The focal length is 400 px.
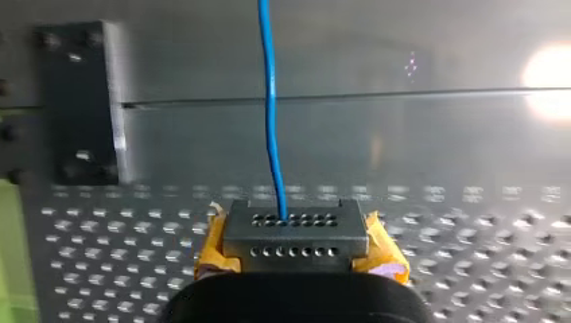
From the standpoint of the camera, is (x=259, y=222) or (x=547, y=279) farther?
(x=547, y=279)

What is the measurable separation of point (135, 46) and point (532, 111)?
0.22m

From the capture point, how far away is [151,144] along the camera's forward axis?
253 mm

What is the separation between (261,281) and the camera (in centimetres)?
8.3

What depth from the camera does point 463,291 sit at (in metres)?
0.24

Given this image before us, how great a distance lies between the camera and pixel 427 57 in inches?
8.36

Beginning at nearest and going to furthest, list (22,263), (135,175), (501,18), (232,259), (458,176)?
(232,259), (501,18), (458,176), (135,175), (22,263)

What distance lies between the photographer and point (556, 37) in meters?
0.20

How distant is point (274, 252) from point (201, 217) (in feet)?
0.51

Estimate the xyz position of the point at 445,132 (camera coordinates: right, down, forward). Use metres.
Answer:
(0.085, -0.022, 0.220)

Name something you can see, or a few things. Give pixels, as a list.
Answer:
- cable (270, 101)

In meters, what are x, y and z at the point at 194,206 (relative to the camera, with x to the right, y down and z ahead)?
(-0.059, 0.021, 0.258)

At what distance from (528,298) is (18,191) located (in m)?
0.33

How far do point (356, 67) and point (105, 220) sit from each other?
0.620 feet

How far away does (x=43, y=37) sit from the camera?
0.802 feet

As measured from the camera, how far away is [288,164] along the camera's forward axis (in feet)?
0.79

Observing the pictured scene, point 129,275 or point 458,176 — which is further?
point 129,275

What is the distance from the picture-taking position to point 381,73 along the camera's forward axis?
218 millimetres
